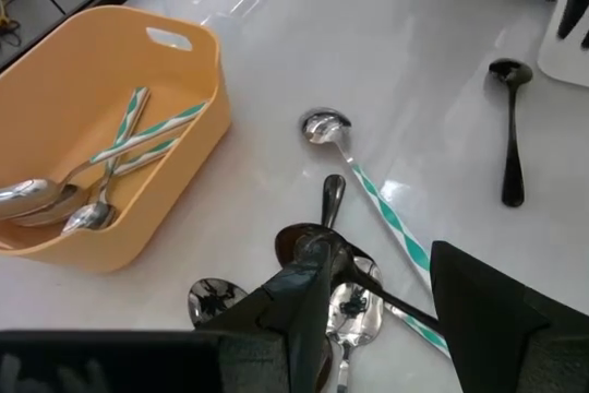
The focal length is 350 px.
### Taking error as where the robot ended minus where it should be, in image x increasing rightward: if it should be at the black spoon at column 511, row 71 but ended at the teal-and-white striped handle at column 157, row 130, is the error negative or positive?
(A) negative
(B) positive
(A) negative

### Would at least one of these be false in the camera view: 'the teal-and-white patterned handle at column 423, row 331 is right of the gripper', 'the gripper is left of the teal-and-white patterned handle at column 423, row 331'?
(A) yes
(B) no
(B) no

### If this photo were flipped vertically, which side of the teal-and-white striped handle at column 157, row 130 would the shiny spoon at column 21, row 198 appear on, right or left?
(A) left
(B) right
(A) left

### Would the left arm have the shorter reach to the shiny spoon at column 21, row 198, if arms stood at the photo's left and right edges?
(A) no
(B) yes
(B) yes

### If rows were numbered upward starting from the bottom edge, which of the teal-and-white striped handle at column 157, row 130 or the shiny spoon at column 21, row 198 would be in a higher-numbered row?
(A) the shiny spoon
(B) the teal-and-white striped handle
(B) the teal-and-white striped handle

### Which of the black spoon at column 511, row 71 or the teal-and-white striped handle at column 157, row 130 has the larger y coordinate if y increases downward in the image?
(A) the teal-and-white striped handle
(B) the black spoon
(A) the teal-and-white striped handle

